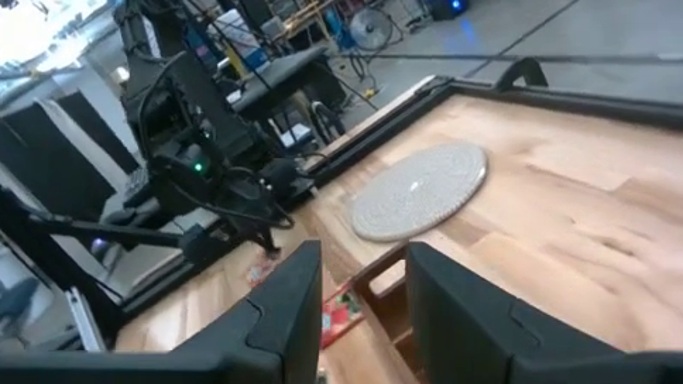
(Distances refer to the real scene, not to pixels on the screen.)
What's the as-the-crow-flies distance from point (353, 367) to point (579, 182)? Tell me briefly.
I get 1 ft.
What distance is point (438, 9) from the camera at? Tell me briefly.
16 ft or so.
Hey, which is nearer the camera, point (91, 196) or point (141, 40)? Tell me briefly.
Point (141, 40) is nearer.
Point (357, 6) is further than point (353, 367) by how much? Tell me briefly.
The gap is 15 ft.
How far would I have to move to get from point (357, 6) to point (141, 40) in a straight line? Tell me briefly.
Straight line: 15 ft.
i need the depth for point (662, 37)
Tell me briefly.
Looks like 8 ft.
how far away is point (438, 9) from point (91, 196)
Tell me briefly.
roughly 14 ft
